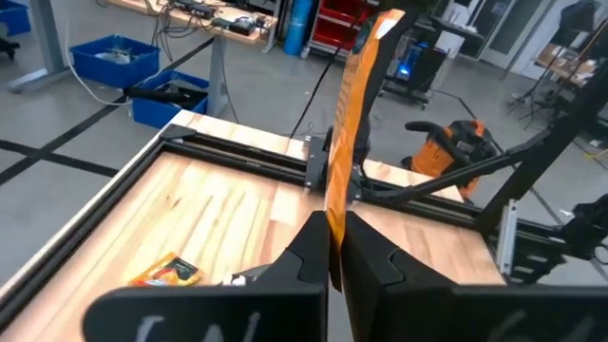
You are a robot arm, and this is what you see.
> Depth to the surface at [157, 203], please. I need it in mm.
523 mm
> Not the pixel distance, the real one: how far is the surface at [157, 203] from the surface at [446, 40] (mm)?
3867 mm
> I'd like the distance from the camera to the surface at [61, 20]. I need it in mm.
2309 mm
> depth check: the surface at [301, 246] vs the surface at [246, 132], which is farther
the surface at [246, 132]
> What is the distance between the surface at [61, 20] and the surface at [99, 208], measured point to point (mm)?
2688 mm
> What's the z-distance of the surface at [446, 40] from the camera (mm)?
3516 mm
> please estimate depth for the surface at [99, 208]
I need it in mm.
472 mm
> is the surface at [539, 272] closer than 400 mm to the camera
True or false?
false
